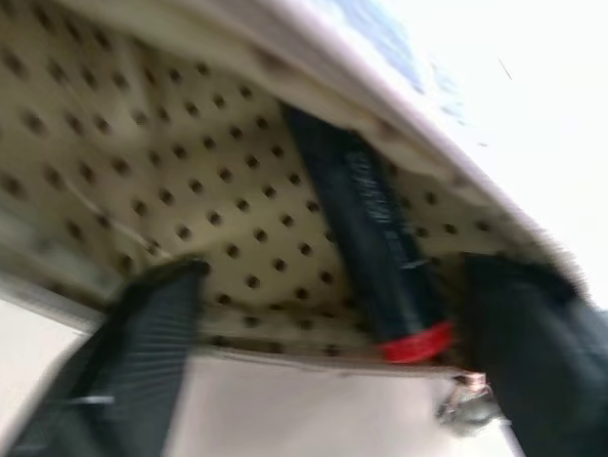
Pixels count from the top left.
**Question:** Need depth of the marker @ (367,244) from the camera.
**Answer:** 94 millimetres

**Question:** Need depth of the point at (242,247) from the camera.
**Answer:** 108 millimetres

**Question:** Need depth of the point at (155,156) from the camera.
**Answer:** 107 millimetres

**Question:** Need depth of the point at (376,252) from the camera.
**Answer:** 93 millimetres

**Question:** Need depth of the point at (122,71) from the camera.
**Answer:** 102 millimetres

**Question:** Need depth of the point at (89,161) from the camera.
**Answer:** 95 millimetres

